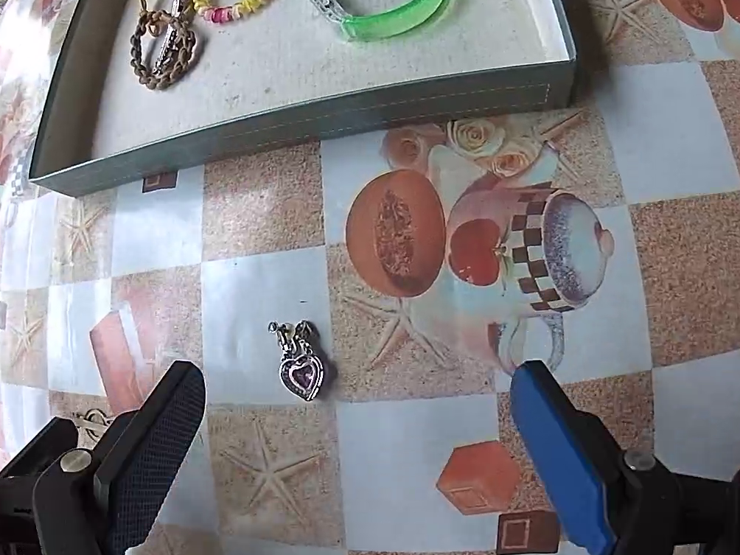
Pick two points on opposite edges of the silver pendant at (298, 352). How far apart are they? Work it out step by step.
True size: about 3.2 cm
Edge pixels: (292, 326), (309, 401)
Size in pixels = sqrt((309 - 292)^2 + (401 - 326)^2) = 77 px
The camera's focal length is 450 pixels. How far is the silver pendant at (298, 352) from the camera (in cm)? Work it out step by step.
Depth = focal length * true size / size in pixels = 450 * 3.2 / 77 = 18.7 cm
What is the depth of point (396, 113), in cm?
18.0
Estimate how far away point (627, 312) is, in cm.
15.2
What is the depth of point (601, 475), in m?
0.067
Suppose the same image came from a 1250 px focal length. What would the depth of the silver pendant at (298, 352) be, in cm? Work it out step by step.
Depth = focal length * true size / size in pixels = 1250 * 3.2 / 77 = 51.9 cm
